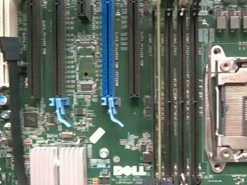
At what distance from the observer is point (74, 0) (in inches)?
8.66

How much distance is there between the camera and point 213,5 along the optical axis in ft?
0.684

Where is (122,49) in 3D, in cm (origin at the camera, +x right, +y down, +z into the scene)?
(0.0, -3.5, 21.5)

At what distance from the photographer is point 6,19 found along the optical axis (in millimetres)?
210

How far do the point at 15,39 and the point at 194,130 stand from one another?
0.157m

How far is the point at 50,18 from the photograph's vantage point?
222mm

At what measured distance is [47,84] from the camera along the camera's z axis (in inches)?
8.68

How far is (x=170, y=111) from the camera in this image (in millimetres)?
207

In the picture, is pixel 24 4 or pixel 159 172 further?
pixel 24 4

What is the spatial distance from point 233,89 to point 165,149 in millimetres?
73

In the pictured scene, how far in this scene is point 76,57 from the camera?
218 mm

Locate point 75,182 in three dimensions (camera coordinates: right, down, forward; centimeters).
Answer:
(-3.8, 7.2, 20.5)

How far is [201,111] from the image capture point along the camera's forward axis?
206mm

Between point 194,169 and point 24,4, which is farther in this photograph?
point 24,4

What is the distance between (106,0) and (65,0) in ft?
0.119

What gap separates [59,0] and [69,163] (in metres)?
0.130

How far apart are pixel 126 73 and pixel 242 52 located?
0.095 meters

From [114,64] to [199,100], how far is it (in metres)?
0.075

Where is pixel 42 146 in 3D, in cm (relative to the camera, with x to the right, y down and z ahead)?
(-6.7, 4.6, 21.9)

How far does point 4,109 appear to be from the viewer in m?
0.224
